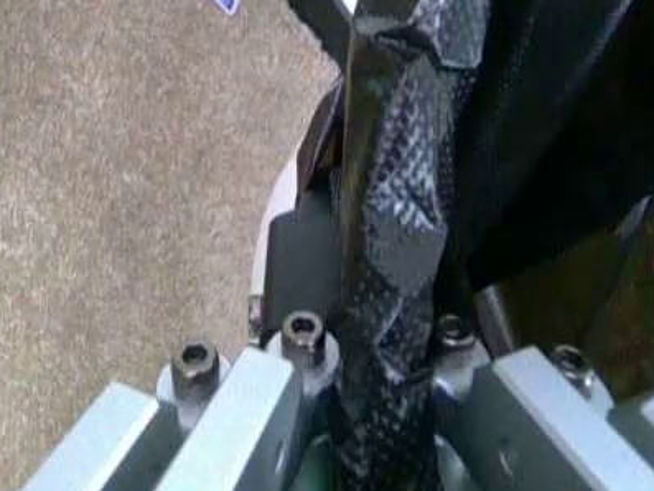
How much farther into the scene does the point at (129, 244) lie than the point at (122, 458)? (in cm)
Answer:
34.3
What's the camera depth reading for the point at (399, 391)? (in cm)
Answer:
9.2
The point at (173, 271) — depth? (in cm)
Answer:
44.8
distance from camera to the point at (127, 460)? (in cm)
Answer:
7.4
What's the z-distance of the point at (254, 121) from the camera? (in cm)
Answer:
52.0
